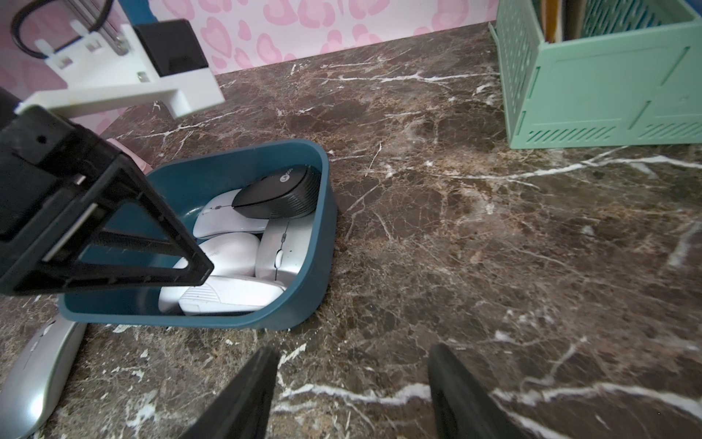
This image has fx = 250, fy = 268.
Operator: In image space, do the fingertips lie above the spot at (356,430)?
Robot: Yes.
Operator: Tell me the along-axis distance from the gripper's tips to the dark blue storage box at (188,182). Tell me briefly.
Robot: Roughly 22.1 centimetres.
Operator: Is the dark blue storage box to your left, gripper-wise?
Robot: yes
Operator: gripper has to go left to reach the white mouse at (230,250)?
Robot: yes
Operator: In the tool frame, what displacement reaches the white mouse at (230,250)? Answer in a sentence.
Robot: The gripper should go 11.5 centimetres to the left, 4.2 centimetres down and 13.5 centimetres forward.
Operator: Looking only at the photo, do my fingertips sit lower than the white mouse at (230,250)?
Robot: Yes.
